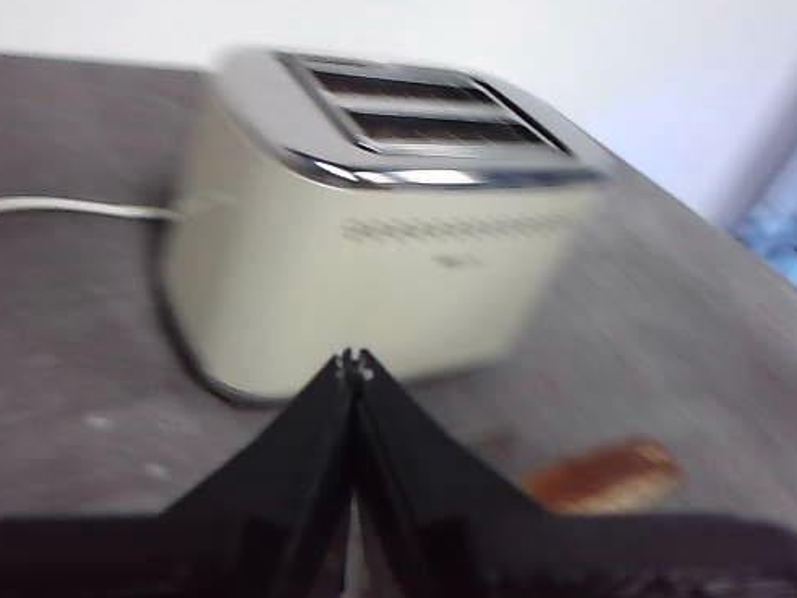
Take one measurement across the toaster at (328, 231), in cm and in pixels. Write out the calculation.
Actual size ≈ 23.8 cm
Opposite edges: (184, 216), (560, 257)
Size in the image = √((560 - 184)² + (257 - 216)²) = 378 px
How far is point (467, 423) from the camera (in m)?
0.494
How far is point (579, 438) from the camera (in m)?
0.518
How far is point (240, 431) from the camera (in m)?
0.431
